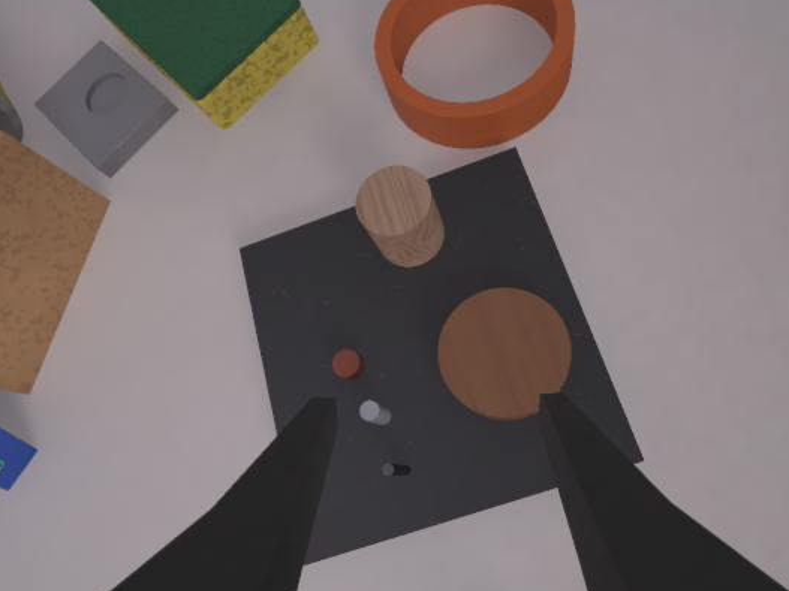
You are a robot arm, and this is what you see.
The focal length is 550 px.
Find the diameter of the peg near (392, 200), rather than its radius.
around 3.0 cm
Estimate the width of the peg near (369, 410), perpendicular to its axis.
around 0.8 cm
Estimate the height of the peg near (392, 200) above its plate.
around 3.3 cm
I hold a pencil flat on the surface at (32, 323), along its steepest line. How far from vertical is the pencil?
around 0 deg
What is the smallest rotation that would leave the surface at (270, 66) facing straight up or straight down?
around 90 deg
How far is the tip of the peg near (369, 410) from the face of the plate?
around 1.8 cm
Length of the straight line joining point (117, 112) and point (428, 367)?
around 22.1 cm
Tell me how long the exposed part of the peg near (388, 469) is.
around 2.7 cm
